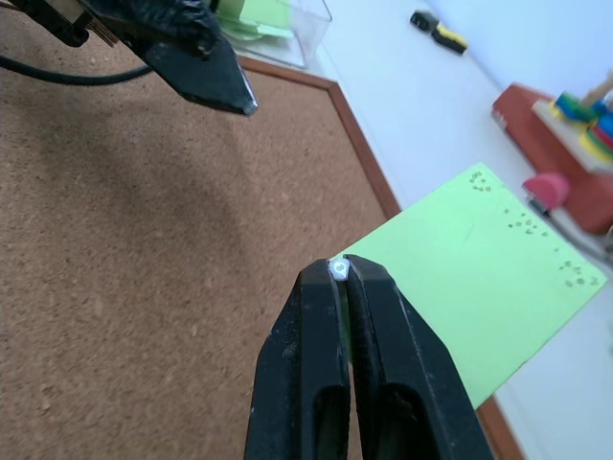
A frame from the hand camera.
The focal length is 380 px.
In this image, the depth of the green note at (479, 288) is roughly 11.5 cm.
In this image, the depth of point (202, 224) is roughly 20.2 cm.
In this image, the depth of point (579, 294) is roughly 11.6 cm.
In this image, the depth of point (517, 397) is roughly 23.8 cm.
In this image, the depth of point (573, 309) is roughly 11.4 cm.
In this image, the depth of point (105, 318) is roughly 15.3 cm.
